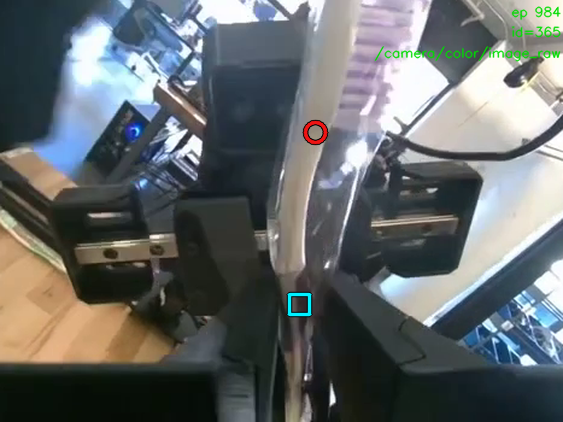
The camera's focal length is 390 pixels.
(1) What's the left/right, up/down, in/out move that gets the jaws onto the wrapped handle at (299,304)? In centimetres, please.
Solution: left by 0.2 centimetres, then down by 0.0 centimetres, then back by 1.3 centimetres
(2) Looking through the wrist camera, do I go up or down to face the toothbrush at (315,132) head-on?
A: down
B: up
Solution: B
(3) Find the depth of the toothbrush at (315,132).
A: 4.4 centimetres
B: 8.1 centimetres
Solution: B
